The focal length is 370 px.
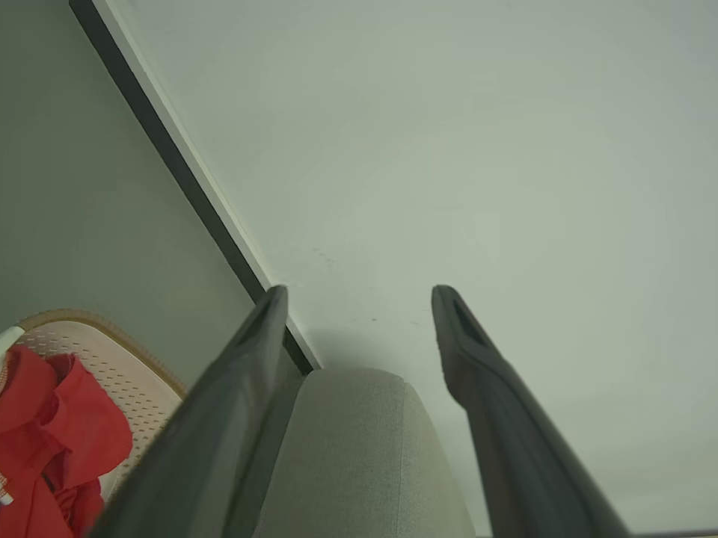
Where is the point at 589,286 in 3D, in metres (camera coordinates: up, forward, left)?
(-0.035, 0.706, -0.460)

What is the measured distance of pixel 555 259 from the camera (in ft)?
2.23

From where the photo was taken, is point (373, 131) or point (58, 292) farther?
point (373, 131)

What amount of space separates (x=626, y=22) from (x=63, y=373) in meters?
0.81

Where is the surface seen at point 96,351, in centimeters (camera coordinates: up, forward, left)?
(-8.9, 37.4, 28.1)

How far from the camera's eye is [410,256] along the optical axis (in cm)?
70.7

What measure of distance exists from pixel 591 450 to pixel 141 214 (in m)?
1.28

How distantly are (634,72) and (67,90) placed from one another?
2.650ft

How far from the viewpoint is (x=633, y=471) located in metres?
1.06

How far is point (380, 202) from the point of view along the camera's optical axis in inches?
25.56

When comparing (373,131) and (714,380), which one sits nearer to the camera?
(373,131)

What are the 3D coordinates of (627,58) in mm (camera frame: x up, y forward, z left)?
(295, 494, -374)

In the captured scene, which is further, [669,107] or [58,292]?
[669,107]

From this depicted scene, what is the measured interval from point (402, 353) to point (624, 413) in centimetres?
62.2

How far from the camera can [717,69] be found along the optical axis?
1.590 feet

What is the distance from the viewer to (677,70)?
494 millimetres

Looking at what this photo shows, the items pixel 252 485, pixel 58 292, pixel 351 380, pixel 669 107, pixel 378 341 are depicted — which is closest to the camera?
pixel 58 292

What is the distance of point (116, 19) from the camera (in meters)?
0.51

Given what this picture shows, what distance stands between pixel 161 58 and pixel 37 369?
0.47m

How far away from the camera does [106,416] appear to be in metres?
0.40

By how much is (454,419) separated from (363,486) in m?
0.51

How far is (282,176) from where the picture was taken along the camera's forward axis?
637 millimetres

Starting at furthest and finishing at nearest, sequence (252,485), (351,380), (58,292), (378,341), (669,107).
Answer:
(378,341), (351,380), (252,485), (669,107), (58,292)
